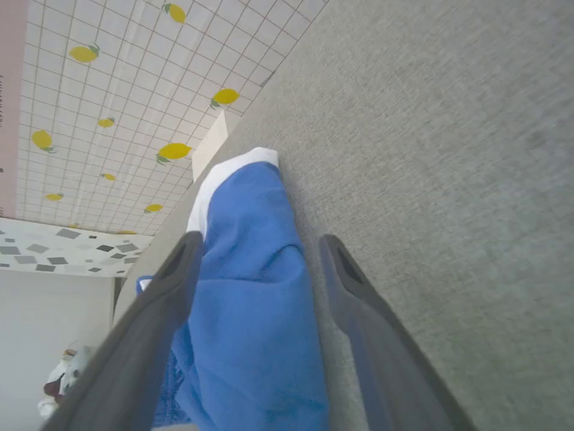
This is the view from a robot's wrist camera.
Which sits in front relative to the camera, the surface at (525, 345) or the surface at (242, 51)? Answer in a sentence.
When the surface at (525, 345) and the surface at (242, 51) are compared by distance to the camera, the closer is the surface at (525, 345).
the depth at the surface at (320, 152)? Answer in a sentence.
The range from the camera to the surface at (320, 152) is 18.8 centimetres.
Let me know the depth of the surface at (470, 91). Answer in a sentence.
The camera sees the surface at (470, 91) at a depth of 12.7 centimetres.
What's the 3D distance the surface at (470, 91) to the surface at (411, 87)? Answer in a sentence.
The real-world distance between the surface at (470, 91) and the surface at (411, 87) is approximately 2.8 centimetres.
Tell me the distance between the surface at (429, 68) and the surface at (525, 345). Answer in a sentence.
The vector from the surface at (429, 68) to the surface at (525, 345) has a length of 11.7 centimetres.
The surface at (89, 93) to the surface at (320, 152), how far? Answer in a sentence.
A string stretched from the surface at (89, 93) to the surface at (320, 152) would measure 76.8 centimetres.
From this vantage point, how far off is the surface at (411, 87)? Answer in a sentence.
From where the picture was taken, the surface at (411, 87) is about 14.8 centimetres away.
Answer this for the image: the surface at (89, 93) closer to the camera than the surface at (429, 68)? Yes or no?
no
